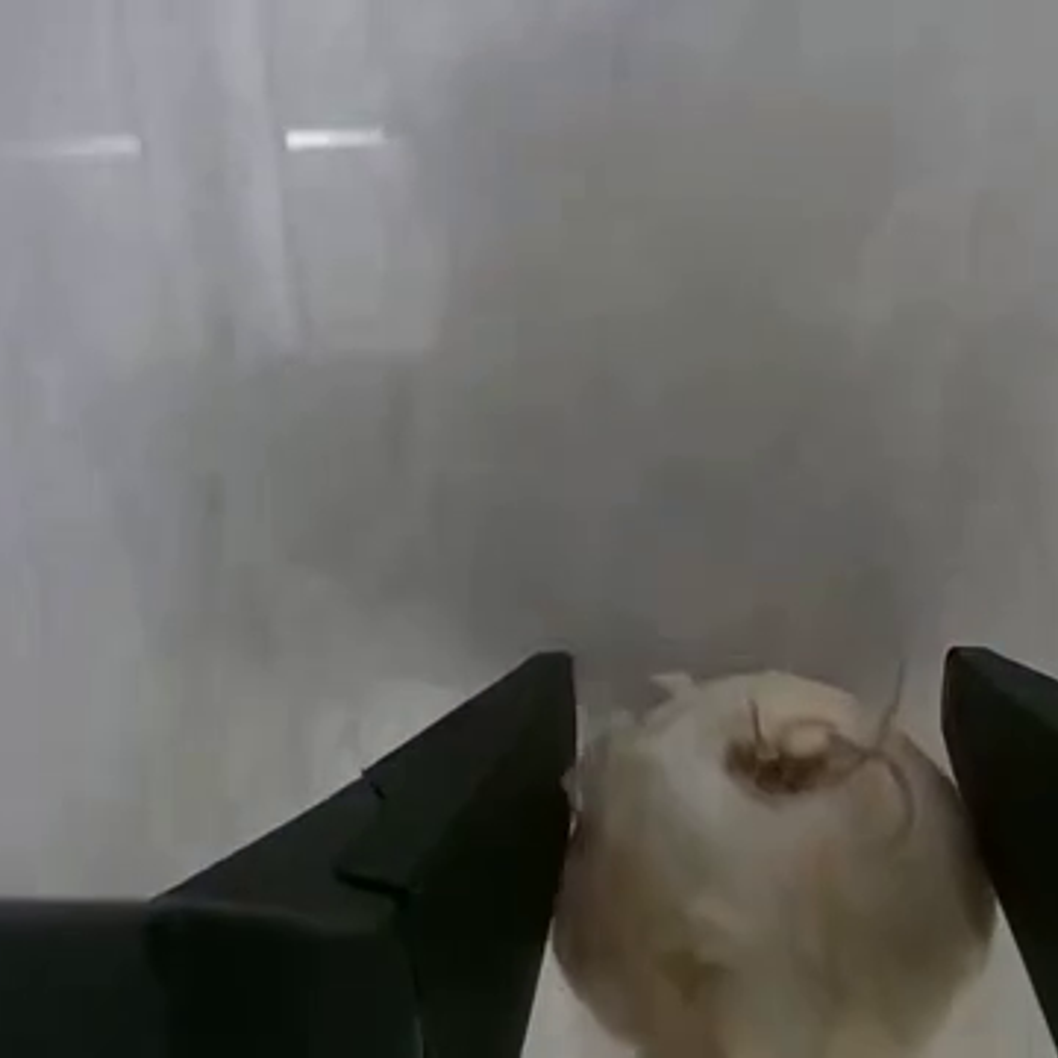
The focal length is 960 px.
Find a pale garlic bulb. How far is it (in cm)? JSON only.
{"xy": [774, 856], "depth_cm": 8.7}
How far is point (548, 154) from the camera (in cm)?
9.4
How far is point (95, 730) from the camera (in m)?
0.107
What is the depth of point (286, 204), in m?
0.093
